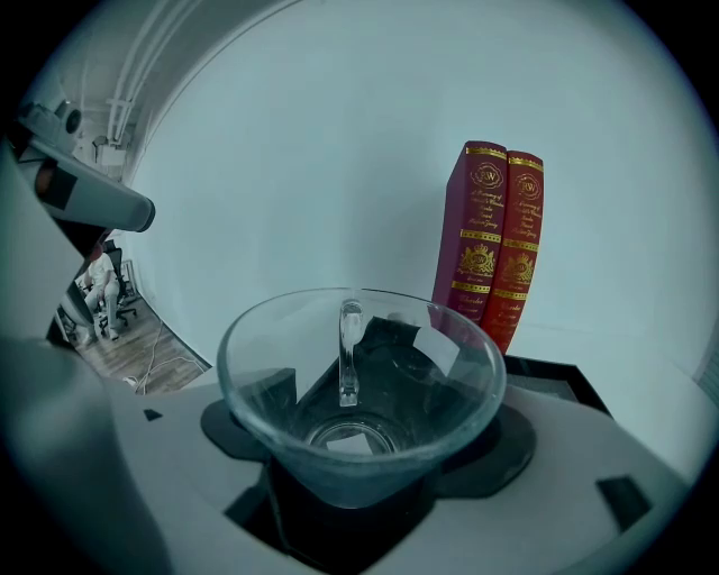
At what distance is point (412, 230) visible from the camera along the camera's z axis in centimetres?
32.7

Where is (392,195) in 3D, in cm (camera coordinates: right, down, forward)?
(6.5, -18.8, 31.9)

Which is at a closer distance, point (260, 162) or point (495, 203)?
point (495, 203)

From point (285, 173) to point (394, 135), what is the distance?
0.919ft

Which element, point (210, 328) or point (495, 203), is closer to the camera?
point (495, 203)

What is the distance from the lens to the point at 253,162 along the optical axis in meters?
0.386

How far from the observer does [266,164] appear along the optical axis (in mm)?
376

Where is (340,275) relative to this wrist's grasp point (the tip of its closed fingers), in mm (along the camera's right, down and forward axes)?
(-40, -82, 298)

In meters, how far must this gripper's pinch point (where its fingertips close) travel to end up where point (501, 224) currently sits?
0.201

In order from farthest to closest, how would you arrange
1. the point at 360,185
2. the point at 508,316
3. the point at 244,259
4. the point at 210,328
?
1. the point at 210,328
2. the point at 244,259
3. the point at 360,185
4. the point at 508,316

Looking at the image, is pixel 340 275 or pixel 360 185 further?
pixel 340 275

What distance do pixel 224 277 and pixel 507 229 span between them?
0.806m

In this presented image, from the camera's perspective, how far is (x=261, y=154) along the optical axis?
14.63 inches

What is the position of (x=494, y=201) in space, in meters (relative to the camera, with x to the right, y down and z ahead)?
(0.140, -0.090, 0.138)

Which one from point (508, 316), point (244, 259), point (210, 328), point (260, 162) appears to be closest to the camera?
point (508, 316)

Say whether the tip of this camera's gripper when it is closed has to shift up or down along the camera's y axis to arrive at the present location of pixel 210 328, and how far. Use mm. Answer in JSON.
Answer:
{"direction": "down", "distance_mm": 155}

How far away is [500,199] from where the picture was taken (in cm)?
13.5

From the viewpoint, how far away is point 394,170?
30.1cm

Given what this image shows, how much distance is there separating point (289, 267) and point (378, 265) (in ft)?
0.809

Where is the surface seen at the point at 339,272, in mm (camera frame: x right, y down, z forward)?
(-50, -37, 403)

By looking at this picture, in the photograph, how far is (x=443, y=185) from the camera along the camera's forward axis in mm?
283

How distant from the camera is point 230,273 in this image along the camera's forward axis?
1.758 ft

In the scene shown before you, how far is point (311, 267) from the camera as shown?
423mm

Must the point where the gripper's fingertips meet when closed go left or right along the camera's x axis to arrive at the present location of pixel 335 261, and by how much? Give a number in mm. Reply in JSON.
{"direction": "left", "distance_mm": 53}

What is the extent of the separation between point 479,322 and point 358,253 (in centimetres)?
27.4

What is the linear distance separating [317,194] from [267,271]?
269mm

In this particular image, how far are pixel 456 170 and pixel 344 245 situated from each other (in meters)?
0.265
